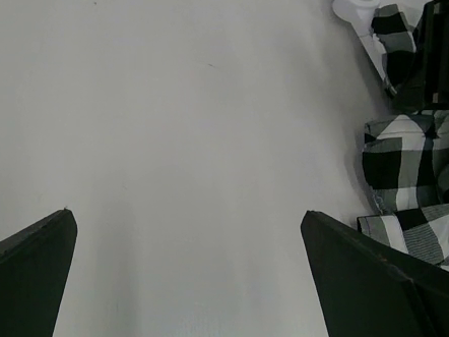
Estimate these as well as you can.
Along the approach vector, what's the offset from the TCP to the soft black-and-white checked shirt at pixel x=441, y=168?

approximately 21 cm

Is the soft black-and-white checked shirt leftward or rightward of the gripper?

right

